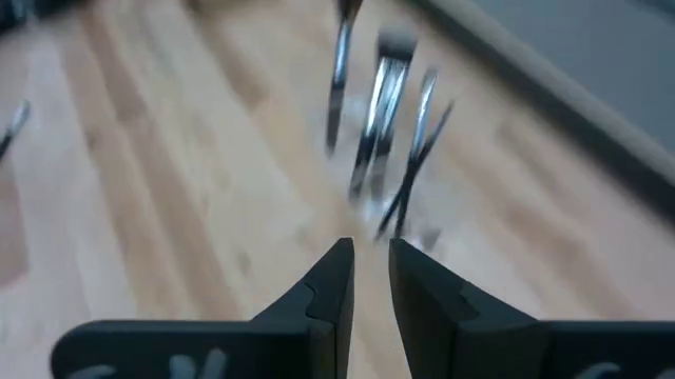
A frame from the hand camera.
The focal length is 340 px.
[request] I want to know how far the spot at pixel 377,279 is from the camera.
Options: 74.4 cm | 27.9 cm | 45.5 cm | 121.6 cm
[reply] 27.9 cm
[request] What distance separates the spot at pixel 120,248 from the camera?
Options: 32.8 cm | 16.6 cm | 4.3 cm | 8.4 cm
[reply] 32.8 cm
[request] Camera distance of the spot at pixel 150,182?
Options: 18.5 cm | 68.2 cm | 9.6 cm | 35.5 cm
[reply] 35.5 cm
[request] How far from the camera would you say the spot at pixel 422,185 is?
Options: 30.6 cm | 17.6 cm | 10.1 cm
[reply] 30.6 cm
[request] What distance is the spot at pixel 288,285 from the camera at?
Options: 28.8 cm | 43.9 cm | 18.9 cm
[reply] 28.8 cm
